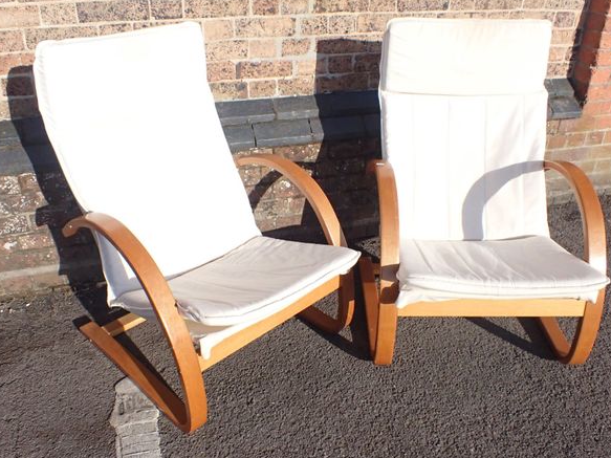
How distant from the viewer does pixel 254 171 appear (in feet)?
8.92

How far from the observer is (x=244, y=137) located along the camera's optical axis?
260cm

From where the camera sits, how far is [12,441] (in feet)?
6.14

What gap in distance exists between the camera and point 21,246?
249 centimetres

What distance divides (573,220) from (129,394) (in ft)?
8.36

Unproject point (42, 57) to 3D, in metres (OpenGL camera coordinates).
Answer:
(-0.90, 0.59, -1.94)

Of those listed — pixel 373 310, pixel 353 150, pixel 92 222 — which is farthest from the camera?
pixel 353 150

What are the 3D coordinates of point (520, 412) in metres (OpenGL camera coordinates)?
(0.76, -0.65, -2.00)

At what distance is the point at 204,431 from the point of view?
1.92 meters

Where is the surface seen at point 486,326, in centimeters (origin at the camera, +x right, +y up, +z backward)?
(77, -42, -242)

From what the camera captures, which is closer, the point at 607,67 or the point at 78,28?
the point at 78,28

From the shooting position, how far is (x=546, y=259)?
2064mm

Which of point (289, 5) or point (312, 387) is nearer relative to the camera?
point (312, 387)

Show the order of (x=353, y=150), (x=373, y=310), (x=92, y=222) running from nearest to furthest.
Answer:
1. (x=92, y=222)
2. (x=373, y=310)
3. (x=353, y=150)

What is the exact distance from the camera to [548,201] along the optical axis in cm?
339

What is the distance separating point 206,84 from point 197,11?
0.35 m

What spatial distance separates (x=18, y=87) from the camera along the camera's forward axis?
7.73ft

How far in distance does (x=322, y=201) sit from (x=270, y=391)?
73 centimetres

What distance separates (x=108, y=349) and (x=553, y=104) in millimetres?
2519

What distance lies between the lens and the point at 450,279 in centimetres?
185

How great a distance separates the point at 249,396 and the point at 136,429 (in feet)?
1.32

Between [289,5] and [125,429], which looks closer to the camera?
[125,429]

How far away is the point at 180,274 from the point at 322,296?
56 centimetres
